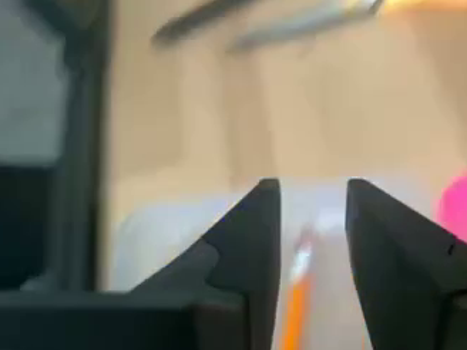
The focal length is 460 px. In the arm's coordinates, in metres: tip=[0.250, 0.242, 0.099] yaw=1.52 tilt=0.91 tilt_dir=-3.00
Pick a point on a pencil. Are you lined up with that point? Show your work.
Pencil: at (292, 306)
Going straight down, the gripper lands at: (352, 302)
Gap right in the image ~ -0.026 m
Gap up in the image ~ -0.001 m
Image right, in the arm's axes = (cos(yaw), sin(yaw)) = (cos(1.52), sin(1.52)) = (0.051, 0.999)
Image up, in the arm's axes = (-sin(yaw), cos(yaw)) = (-0.999, 0.051)
Move = gap right * image right + gap up * image up = -0.026 * (0.051, 0.999) + (-0.001) * (-0.999, 0.051) = (0.000, -0.026) m
Target = tip + move = (0.250, 0.242) + (0.000, -0.026) = (0.250, 0.216) m
Length of the move = sqrt(0.000**2 + (-0.026)**2) = 0.026 m
Lined up (within 0.02 m)? 0.026 >= 0.02, so no
